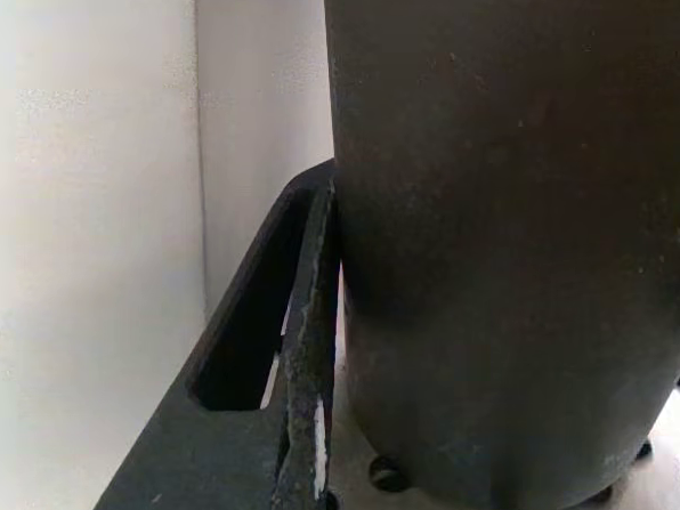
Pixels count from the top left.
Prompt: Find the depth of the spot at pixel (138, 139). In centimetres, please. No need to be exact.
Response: roughly 10 cm

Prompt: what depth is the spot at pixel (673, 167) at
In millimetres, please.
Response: roughly 83 mm

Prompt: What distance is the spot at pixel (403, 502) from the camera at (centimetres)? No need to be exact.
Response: roughly 16 cm

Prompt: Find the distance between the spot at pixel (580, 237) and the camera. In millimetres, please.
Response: roughly 93 mm

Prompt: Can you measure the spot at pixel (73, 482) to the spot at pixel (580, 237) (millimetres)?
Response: roughly 94 mm

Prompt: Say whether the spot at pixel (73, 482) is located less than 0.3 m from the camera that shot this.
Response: yep

